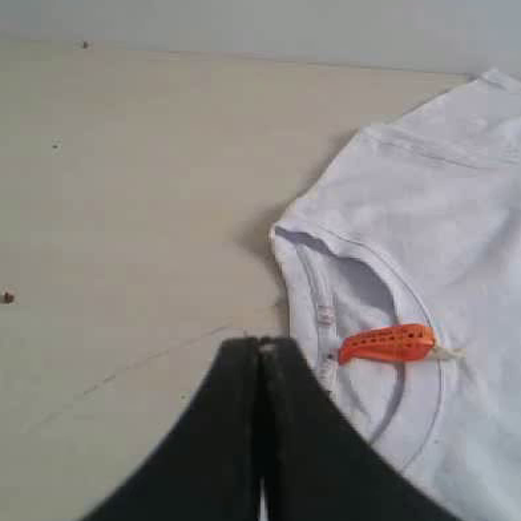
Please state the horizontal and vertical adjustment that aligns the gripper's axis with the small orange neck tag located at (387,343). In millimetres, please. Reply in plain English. To line the gripper up with the small orange neck tag located at (387,343) in its own frame, it should move 68 millimetres right and 109 millimetres down.
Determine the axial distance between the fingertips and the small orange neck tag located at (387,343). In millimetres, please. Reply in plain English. Counting only the direction the gripper points, the small orange neck tag located at (387,343) is ahead of the jaw tips by 191 millimetres.
